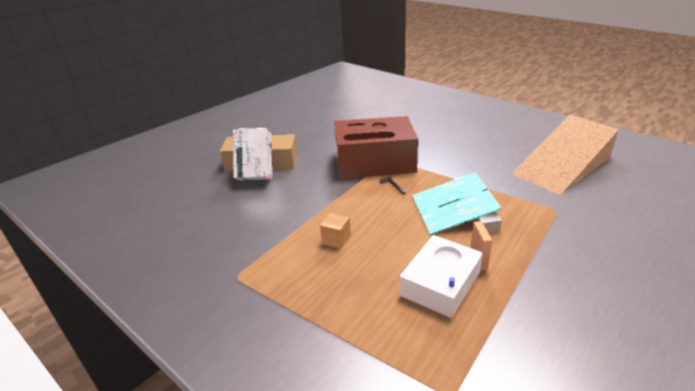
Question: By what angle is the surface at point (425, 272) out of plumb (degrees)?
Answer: about 90 degrees

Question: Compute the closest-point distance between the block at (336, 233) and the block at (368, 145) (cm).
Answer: about 14.7 cm

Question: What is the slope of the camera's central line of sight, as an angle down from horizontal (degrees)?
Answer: about 33 degrees

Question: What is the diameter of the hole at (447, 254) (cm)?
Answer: about 3.5 cm

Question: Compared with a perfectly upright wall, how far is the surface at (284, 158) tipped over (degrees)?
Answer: about 0 degrees

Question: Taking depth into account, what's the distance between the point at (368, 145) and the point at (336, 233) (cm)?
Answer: about 20.0 cm

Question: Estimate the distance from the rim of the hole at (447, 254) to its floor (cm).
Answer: about 0.9 cm

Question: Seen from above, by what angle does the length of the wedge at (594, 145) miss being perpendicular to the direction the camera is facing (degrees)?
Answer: about 39 degrees

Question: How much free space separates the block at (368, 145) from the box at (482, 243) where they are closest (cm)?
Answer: about 22.3 cm

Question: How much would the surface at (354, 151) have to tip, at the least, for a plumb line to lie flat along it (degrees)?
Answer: about 0 degrees

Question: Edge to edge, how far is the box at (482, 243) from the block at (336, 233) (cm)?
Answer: about 17.2 cm

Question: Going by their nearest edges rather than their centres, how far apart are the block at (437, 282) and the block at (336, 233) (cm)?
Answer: about 11.4 cm

